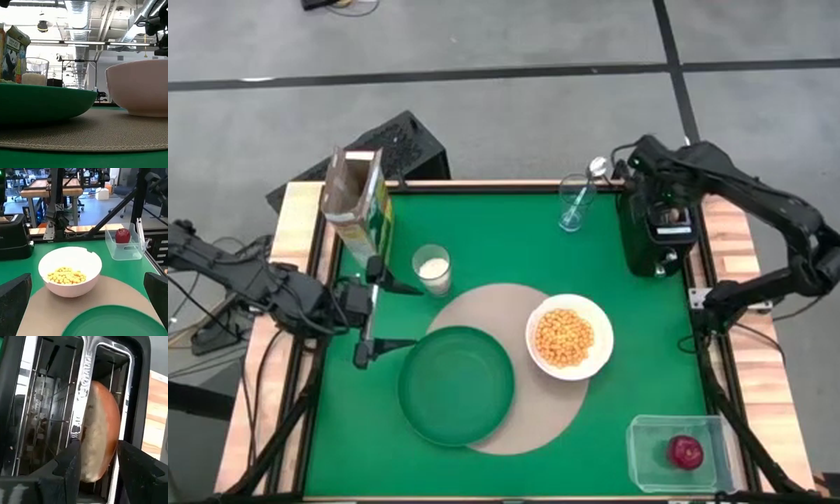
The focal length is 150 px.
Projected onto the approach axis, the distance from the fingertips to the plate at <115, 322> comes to nineteen centimetres.
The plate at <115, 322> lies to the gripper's right.
